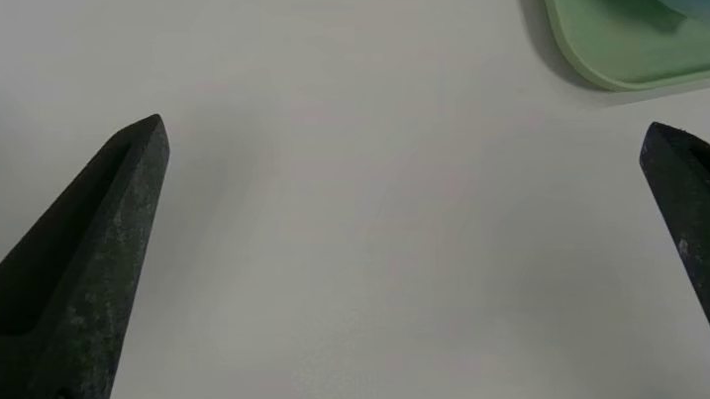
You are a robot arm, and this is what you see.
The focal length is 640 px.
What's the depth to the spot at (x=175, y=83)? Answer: approx. 9.9 in
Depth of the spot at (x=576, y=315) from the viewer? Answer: approx. 10.7 in
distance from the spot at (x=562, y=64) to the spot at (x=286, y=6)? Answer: approx. 4.9 in
